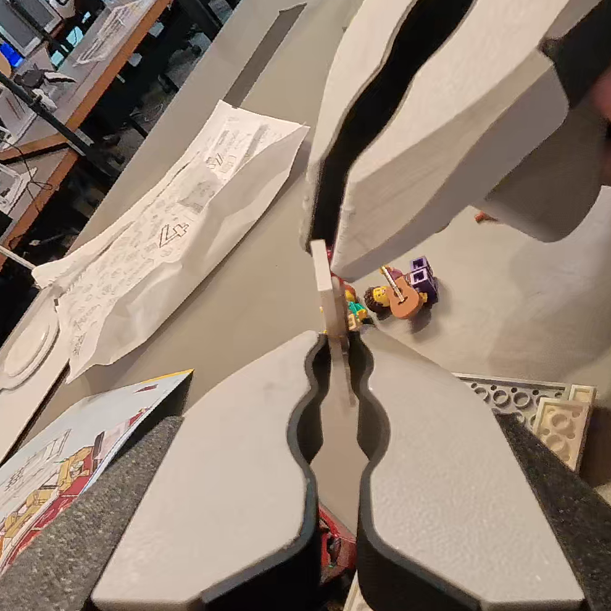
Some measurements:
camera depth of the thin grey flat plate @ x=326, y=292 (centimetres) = 11
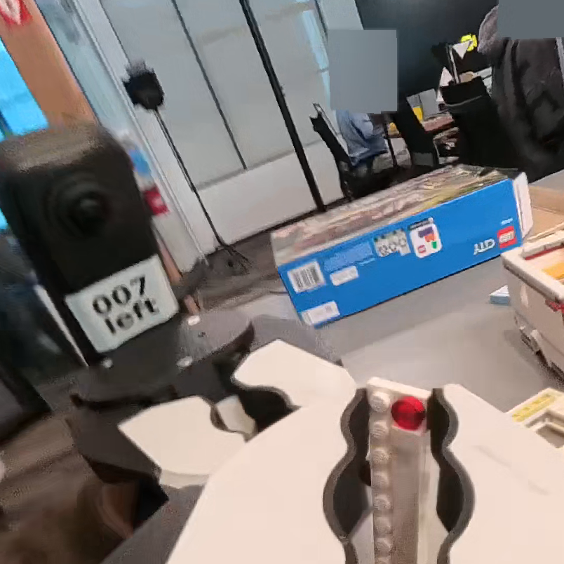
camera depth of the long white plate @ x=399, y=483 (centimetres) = 14
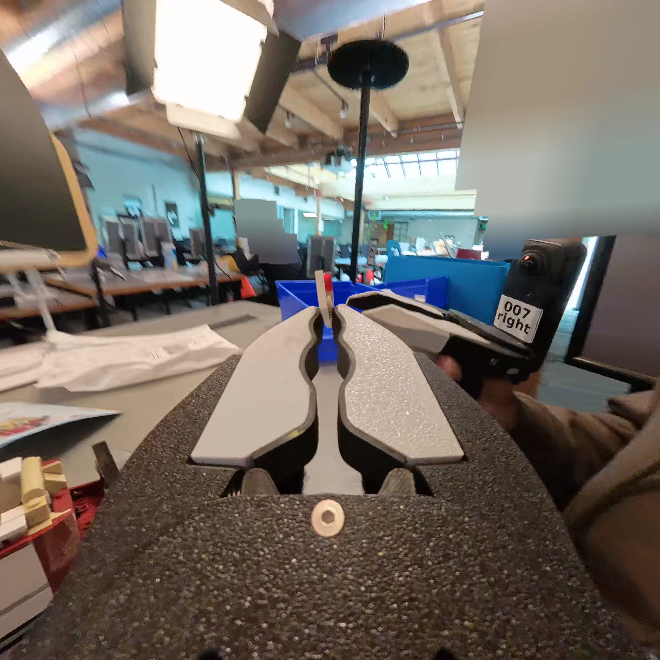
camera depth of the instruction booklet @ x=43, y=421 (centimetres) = 26
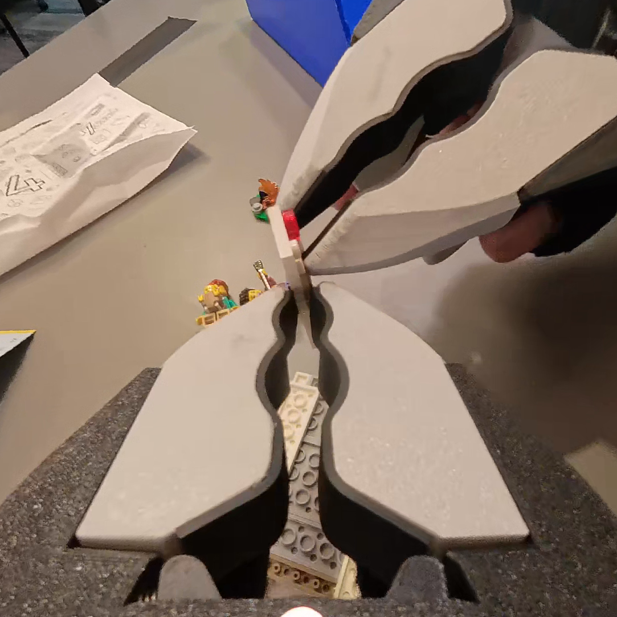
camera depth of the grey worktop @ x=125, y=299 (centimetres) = 29
